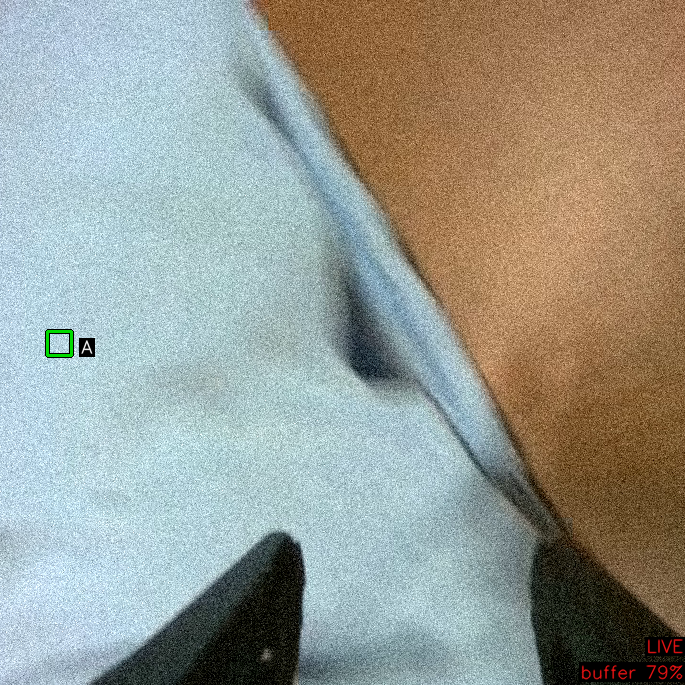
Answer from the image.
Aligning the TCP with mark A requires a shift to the left.
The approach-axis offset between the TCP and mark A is 132 mm.
